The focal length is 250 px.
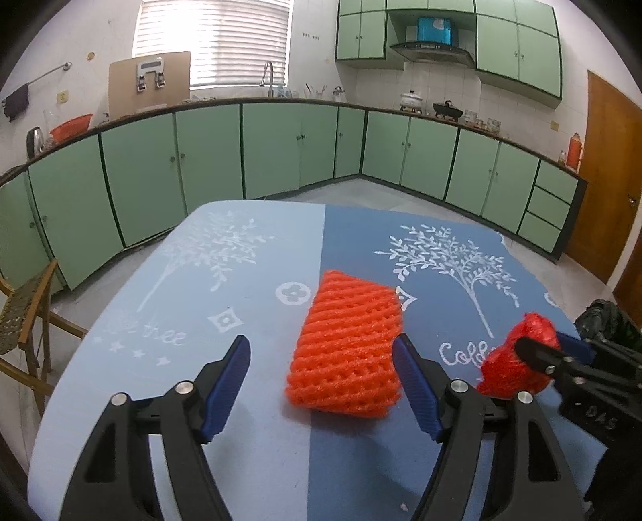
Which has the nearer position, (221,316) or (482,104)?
(221,316)

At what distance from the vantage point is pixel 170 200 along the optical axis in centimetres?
117.9

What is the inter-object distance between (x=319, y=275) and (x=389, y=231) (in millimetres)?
146

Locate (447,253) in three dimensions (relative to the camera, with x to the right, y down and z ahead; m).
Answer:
(0.173, -0.027, 0.302)

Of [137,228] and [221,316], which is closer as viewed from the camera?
[221,316]

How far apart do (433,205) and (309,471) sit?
2199 millimetres

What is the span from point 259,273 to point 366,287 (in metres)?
0.120

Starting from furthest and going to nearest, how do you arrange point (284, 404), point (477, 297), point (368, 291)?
point (477, 297), point (368, 291), point (284, 404)

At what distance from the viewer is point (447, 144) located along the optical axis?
5.392 feet

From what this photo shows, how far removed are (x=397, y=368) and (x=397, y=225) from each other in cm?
29.0

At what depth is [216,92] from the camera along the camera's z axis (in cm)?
140.1

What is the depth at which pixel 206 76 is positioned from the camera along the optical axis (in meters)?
1.269

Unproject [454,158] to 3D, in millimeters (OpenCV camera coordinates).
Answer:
(1103, -947, 1663)

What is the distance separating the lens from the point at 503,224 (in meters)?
1.584

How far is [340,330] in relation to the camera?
0.146 meters

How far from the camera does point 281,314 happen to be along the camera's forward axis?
0.678ft

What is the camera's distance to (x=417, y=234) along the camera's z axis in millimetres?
339

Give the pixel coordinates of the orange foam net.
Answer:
(344, 348)
